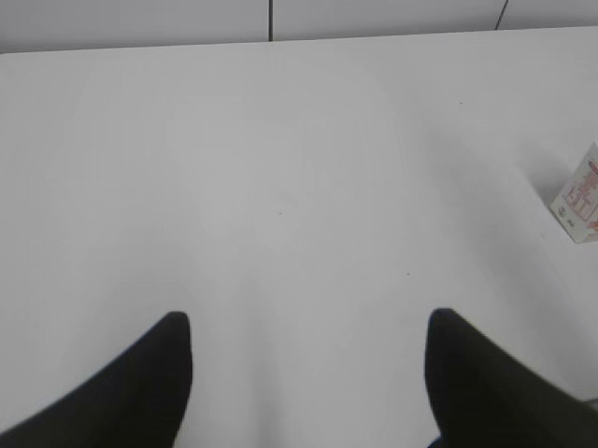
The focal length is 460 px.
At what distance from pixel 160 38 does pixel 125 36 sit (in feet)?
0.158

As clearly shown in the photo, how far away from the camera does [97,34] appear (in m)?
0.663

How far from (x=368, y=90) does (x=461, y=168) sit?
0.174 metres

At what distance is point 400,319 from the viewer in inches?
15.60

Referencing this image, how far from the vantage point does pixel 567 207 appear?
466 mm

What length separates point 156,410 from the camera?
0.096 meters

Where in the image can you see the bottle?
(583, 197)

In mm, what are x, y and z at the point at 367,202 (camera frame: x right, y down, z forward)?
(73, -7, 485)

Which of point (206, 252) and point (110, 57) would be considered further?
point (110, 57)

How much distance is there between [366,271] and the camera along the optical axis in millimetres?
427

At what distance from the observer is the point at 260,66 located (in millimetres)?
649

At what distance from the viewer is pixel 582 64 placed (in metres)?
0.681

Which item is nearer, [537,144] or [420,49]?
[537,144]

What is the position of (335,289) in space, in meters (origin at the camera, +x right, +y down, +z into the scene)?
(0.033, 0.073, 0.413)

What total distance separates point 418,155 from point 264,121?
7.45 inches

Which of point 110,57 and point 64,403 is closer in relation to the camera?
point 64,403

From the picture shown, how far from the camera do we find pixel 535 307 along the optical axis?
0.410 metres

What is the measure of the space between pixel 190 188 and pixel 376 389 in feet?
0.897
